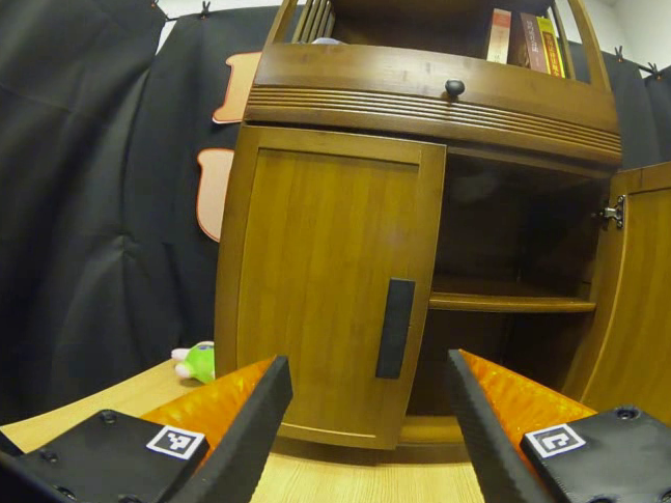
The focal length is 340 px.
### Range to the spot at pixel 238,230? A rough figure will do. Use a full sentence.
Looking through the camera, the spot at pixel 238,230 is about 43 cm away.

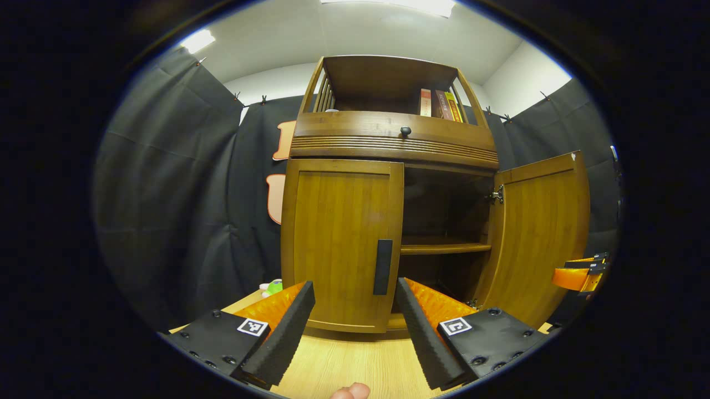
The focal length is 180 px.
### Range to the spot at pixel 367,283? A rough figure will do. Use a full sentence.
Looking through the camera, the spot at pixel 367,283 is about 38 cm away.

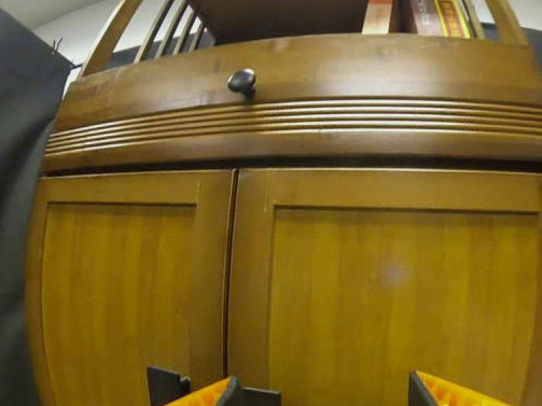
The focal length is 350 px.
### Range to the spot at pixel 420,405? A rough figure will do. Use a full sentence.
Looking through the camera, the spot at pixel 420,405 is about 11 cm away.

